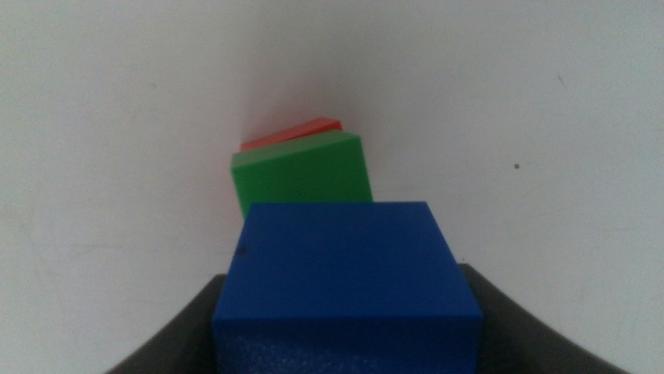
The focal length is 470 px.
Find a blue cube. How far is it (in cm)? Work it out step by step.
Position in the image: (348, 275)
Edge pixels: (223, 288), (469, 288)
Apparent span = 469 − 223 = 246 px
Actual span ≈ 5.4 cm
Depth = focal length × actual span ÷ apparent span = 470 × 5.4 ÷ 246 = 10.3 cm
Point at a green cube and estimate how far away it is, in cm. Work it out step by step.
Position in the image: (301, 179)
Edge pixels: (233, 179), (364, 164)
Apparent span = √((364 − 233)² + (179 − 164)²) = 132 px
Actual span ≈ 5.0 cm
Depth = focal length × actual span ÷ apparent span = 470 × 5.0 ÷ 132 = 17.8 cm
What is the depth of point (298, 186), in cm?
17.7
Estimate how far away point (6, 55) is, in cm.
22.6
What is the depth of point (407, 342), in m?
0.098
